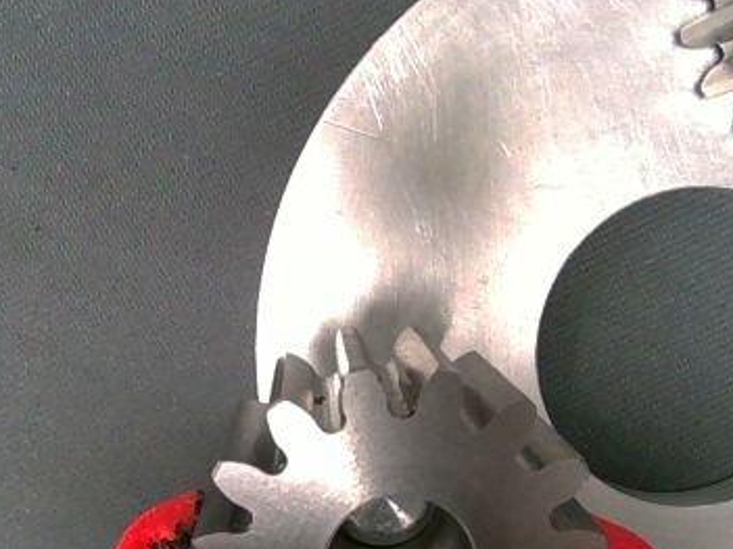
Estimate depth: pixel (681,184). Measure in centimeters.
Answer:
12.9cm.
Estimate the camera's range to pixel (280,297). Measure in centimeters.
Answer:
12.3cm.
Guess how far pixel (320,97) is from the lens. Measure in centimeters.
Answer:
12.8cm.
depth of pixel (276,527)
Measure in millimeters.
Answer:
78mm.
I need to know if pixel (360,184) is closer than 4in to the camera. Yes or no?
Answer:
No.
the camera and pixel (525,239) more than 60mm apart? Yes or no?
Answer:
Yes.
